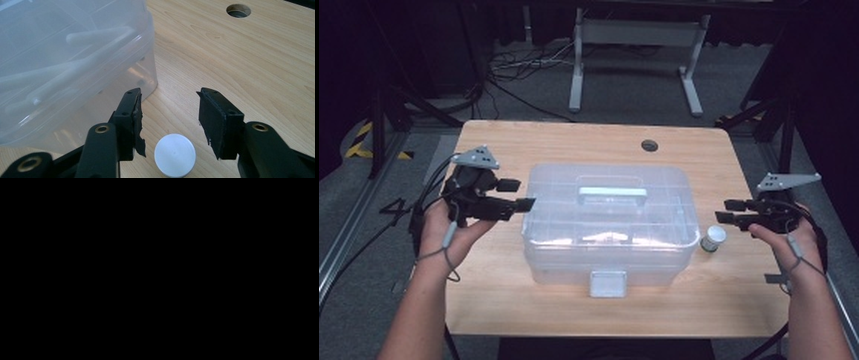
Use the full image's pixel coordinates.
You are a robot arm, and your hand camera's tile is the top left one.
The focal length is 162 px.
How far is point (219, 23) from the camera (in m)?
0.327
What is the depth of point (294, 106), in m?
0.223
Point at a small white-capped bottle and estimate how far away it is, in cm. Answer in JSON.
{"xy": [175, 155], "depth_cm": 15.4}
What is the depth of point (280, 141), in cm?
5.9
